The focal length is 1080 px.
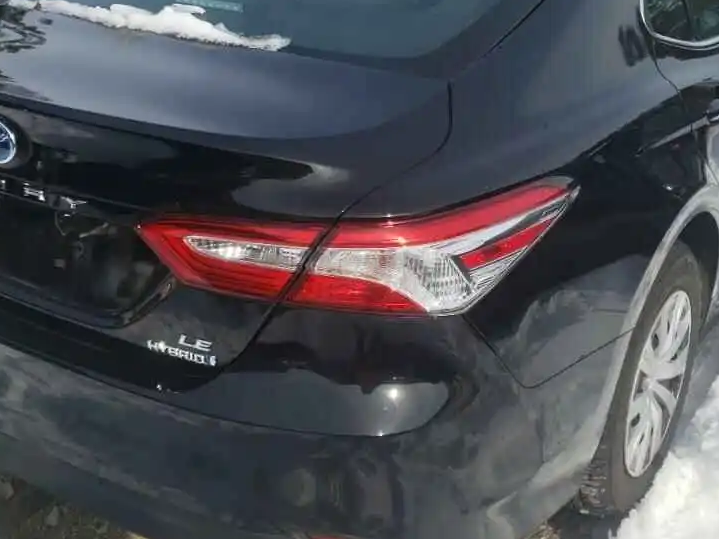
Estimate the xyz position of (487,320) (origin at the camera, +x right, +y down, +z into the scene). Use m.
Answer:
(0.23, 0.09, 1.98)

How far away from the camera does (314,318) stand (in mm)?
1910

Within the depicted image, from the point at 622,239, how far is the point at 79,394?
1171mm

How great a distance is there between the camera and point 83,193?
2018mm

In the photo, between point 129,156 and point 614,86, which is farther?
point 614,86

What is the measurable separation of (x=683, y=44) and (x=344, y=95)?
42.4 inches

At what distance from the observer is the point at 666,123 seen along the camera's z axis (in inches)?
100

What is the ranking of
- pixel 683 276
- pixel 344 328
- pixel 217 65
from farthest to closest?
pixel 683 276 > pixel 217 65 > pixel 344 328

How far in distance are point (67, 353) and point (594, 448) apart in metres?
1.15

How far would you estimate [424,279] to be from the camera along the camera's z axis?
1.91m

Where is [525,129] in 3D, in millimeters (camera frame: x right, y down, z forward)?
(329, -278, 2134)

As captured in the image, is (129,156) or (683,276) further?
(683,276)

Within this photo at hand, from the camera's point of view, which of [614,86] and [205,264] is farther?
[614,86]

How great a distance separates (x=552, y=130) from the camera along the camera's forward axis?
218 centimetres

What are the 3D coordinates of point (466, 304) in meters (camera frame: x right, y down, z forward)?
(0.19, 0.06, 1.95)

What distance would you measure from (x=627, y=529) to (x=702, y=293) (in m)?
0.68

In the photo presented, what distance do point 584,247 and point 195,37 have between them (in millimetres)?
962

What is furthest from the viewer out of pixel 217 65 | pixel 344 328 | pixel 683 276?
pixel 683 276

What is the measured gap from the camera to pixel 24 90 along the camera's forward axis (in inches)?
85.1

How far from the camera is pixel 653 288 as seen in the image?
255cm

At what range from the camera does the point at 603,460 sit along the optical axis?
8.50 feet

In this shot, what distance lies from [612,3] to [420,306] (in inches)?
39.8

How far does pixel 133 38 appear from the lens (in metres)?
2.39
